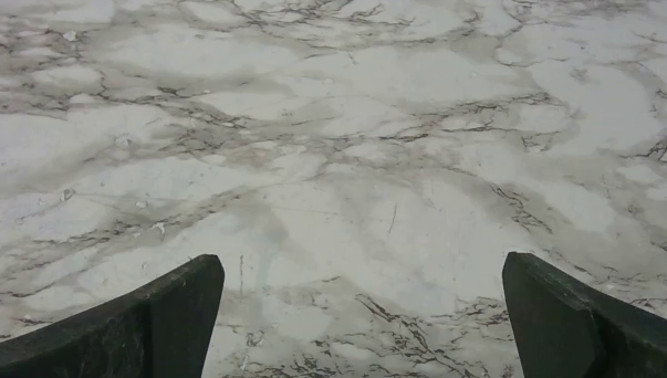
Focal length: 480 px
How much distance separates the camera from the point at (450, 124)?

roughly 30.2 cm

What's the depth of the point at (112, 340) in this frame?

roughly 9.2 cm

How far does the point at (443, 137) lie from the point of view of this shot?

roughly 29.6 cm

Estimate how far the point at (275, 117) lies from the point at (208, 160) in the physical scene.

roughly 5.1 cm

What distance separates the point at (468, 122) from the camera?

roughly 30.4 cm

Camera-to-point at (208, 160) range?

roughly 28.7 cm

